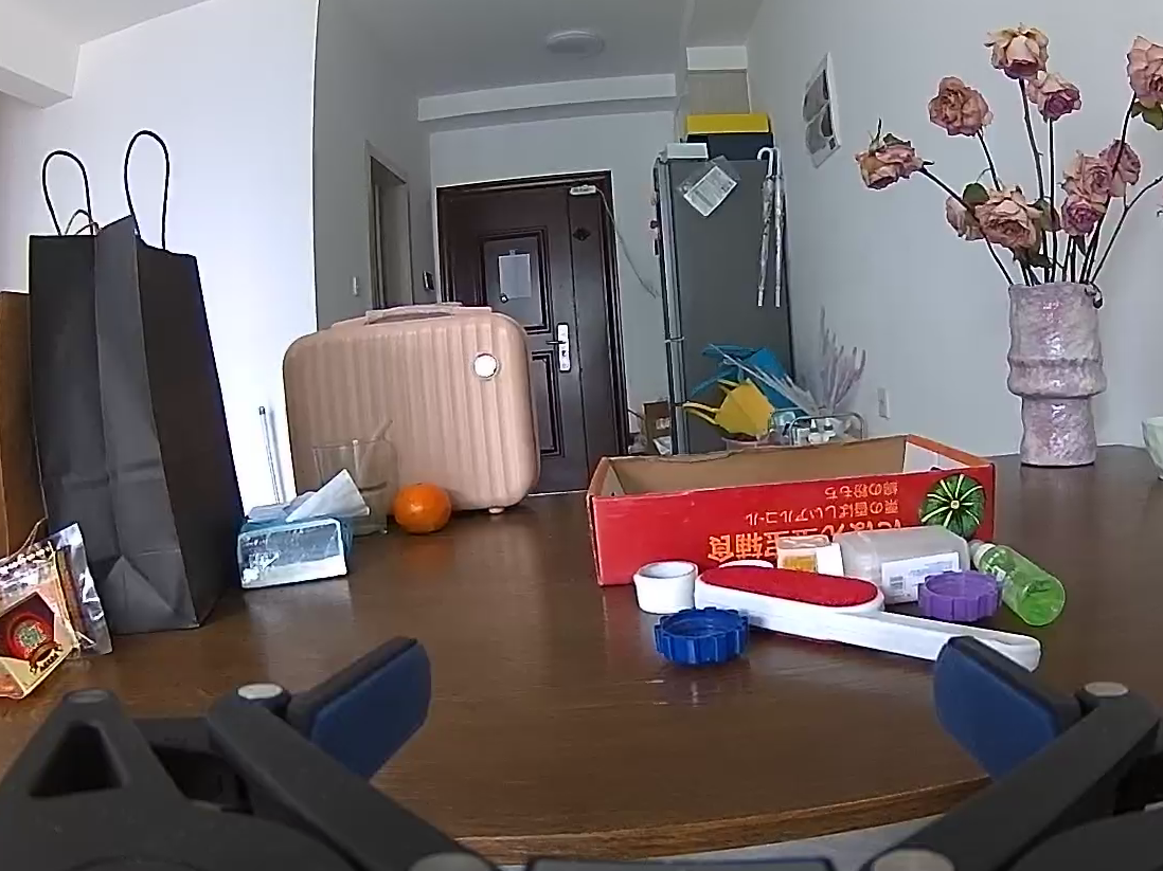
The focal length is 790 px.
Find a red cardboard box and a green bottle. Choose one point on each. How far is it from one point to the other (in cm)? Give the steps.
Red cardboard box: pixel (703, 508), depth ≈ 59.1 cm
Green bottle: pixel (1034, 594), depth ≈ 43.9 cm
Difference in the image plane ≈ 20.1 cm
Depth difference = 59.1 - 43.9 = 15.2 cm
Distance = √(difference in the image plane² + depth difference²) = √(20.1² + 15.2²) = 25.2 cm
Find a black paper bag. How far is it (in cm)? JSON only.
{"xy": [133, 441], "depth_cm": 49.8}
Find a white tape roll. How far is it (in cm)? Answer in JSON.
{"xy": [663, 584], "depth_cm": 53.1}
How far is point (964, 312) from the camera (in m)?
1.73
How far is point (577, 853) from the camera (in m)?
0.27
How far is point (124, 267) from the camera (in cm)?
48.9
